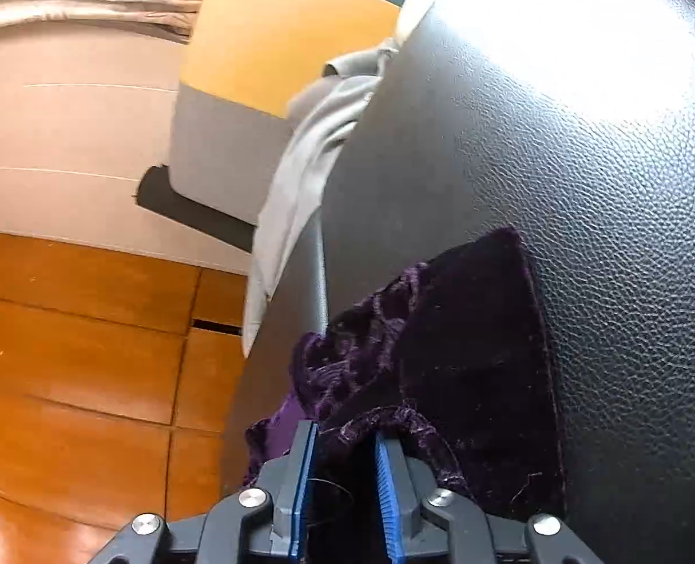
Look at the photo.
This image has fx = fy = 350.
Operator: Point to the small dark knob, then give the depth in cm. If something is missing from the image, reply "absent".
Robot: absent
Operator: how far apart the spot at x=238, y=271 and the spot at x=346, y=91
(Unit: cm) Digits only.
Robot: 110.6
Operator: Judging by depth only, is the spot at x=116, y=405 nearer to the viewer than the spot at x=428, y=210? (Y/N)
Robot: N.
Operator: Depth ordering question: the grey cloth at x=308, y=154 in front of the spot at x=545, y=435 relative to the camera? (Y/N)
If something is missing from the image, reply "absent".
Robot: N.
